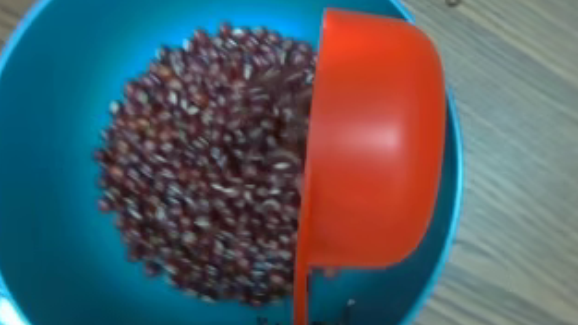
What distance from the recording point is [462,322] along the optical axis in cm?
29.3

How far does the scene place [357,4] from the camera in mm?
218

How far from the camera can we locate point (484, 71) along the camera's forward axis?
0.298m

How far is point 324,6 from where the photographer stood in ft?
0.779

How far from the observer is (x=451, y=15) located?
30.1 cm

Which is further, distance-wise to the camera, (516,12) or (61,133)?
(516,12)

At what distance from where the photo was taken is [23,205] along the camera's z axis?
0.224 meters

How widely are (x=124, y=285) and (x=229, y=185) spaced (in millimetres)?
59

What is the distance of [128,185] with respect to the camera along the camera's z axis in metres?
0.257

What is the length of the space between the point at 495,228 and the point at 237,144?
137 millimetres

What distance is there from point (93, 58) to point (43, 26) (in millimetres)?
32

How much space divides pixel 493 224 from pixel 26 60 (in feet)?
0.724

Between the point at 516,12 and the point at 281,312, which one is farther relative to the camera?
the point at 516,12

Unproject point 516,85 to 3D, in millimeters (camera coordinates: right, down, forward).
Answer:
(116, -39, 297)

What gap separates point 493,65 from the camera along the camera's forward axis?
0.979ft

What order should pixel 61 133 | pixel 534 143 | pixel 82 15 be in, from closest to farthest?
pixel 82 15 < pixel 61 133 < pixel 534 143

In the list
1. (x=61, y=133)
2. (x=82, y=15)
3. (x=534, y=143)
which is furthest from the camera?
(x=534, y=143)

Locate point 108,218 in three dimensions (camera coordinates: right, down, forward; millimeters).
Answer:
(-76, 23, 257)

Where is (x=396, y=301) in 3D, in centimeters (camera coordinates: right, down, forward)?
(3.8, 4.9, 20.8)

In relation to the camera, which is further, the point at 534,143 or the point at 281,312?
the point at 534,143

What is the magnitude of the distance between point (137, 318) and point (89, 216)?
4.6 cm

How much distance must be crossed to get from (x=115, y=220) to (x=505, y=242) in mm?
185

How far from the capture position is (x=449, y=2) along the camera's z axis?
0.302 meters
